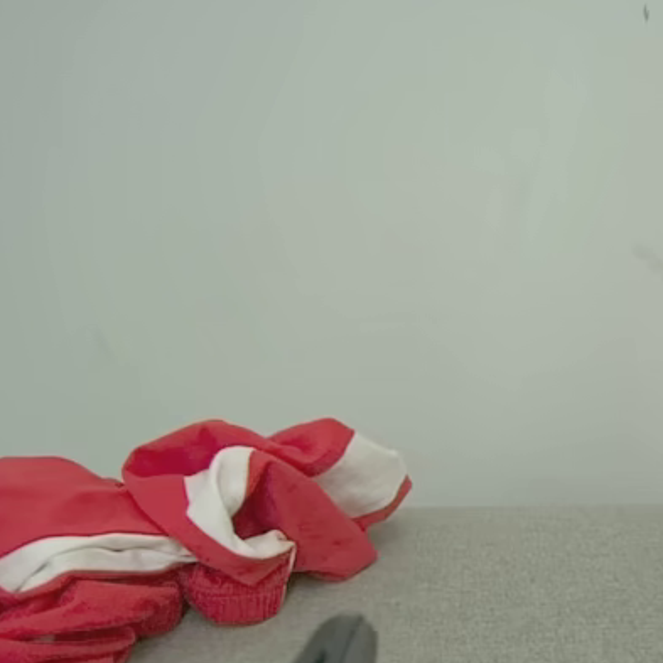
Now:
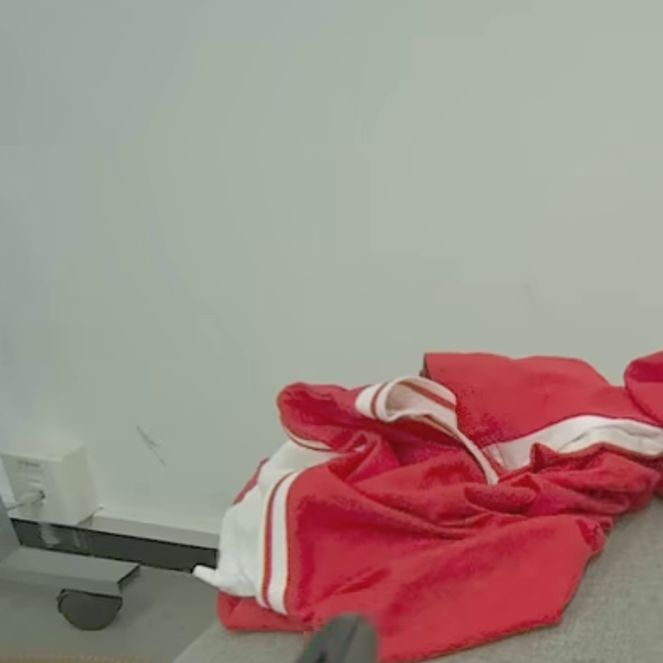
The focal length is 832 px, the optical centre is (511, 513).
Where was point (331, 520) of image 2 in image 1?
out of view
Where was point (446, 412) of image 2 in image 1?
out of view
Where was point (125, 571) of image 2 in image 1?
out of view
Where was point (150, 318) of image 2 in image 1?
out of view
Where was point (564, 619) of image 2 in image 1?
out of view
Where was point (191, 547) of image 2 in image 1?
out of view
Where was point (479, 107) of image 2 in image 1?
out of view
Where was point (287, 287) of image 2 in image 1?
out of view
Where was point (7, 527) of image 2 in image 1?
out of view
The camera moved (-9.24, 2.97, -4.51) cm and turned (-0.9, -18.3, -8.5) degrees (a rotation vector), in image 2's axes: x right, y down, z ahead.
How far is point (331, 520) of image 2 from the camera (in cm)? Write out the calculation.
Match in image 1: out of view, so can't triangulate
Depth ≈ 32.6 cm
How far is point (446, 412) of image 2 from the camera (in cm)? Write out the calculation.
Match in image 1: out of view, so can't triangulate
Depth ≈ 35.8 cm
